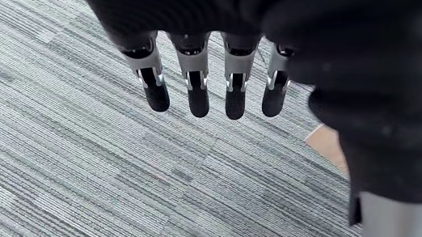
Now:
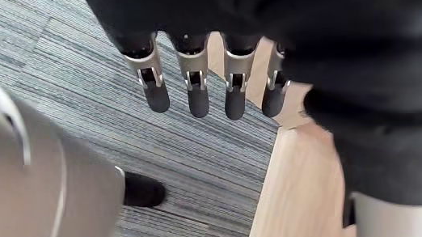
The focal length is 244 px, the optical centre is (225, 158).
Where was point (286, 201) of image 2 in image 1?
out of view
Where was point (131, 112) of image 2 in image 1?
[278, 230]
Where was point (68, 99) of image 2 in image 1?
[223, 214]
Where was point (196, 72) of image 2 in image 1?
on the gripper
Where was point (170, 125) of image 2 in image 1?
out of view
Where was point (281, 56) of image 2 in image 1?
on the gripper
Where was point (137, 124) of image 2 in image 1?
out of view
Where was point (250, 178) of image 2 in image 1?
out of view
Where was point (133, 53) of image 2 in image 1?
on the gripper
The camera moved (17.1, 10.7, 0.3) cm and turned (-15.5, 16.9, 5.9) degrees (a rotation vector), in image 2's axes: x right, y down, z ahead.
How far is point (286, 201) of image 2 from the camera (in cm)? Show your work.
Match in image 1: out of view, so can't triangulate
Depth by eye ≈ 60.8 cm
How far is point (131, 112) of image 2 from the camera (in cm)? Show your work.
Match in image 1: (278, 230)
Lens distortion: small
Without the rotation = (278, 230) rotated by (15.5, -16.9, -5.9) degrees = (208, 159)
Parallax in x = 208 − 131 = 77 px
Pixels from centre = 208 − 225 = -17 px
Depth = (focal length × move right − pixels from centre × move ahead) / parallax = (244 × 17.1 − (-17) × 0.3) / 77 = (4172.4 − (-5.1)) / 77 = 4177.5 / 77 = 54.3 cm
